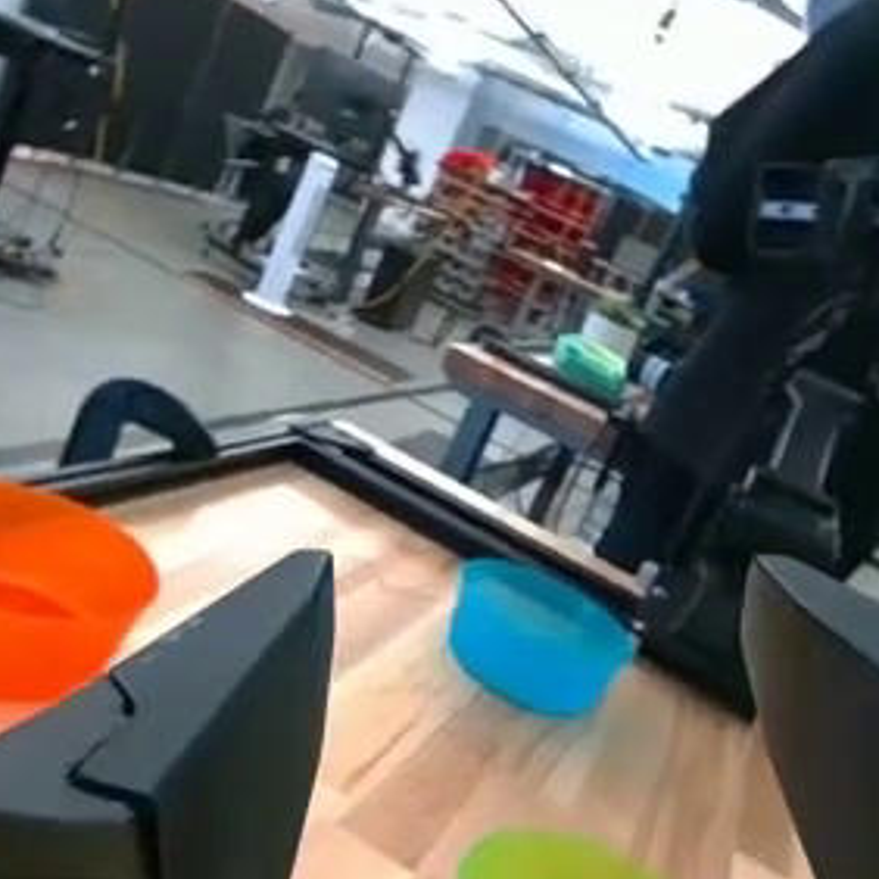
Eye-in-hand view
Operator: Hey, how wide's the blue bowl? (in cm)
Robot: The physical width of the blue bowl comes out to 10.6 cm.
